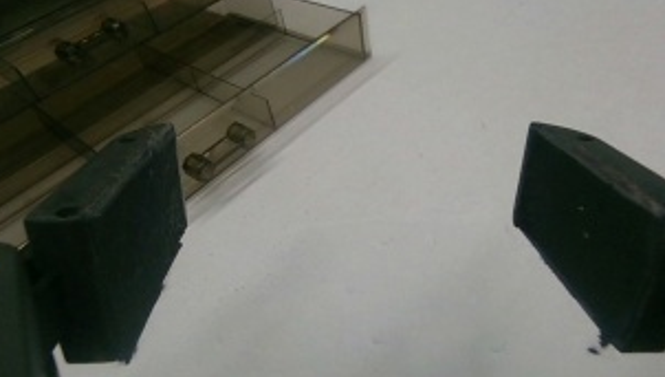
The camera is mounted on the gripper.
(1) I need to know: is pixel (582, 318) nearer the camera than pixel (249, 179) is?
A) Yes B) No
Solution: A
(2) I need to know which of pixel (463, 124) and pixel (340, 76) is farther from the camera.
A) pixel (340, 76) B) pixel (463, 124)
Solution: A
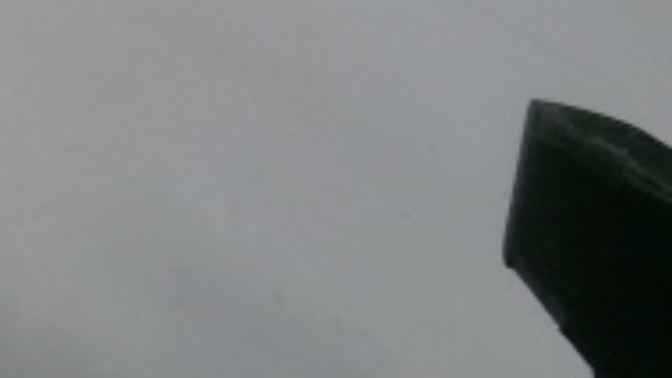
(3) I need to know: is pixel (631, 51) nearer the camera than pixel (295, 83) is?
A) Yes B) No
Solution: B
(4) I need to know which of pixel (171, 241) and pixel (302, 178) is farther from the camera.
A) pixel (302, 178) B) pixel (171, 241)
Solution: A
